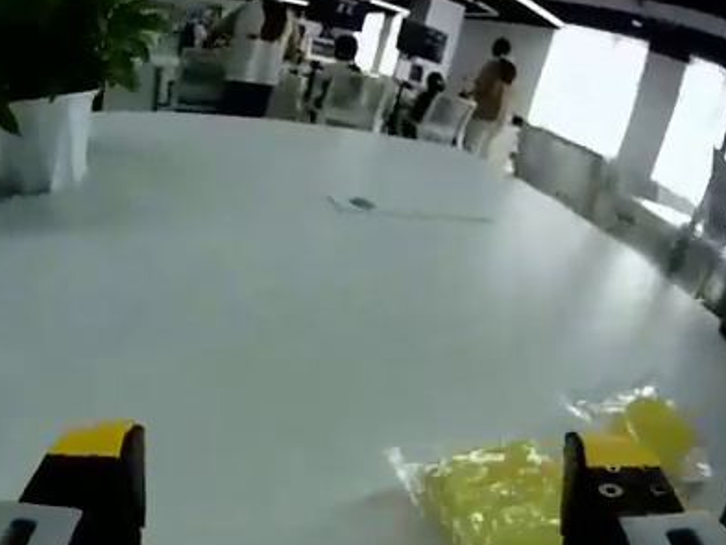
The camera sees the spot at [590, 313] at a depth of 17.7 in.
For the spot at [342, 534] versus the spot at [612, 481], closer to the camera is the spot at [612, 481].
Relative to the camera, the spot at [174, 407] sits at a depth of 8.1 in.
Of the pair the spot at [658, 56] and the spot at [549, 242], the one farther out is the spot at [658, 56].
